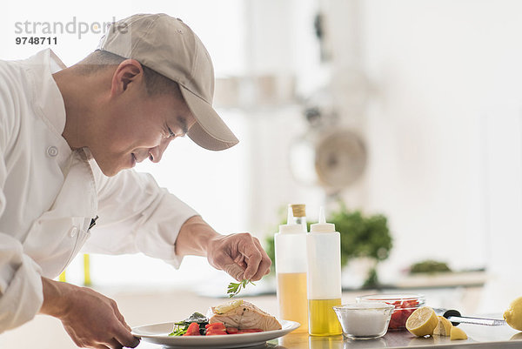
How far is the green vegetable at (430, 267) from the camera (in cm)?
310.0
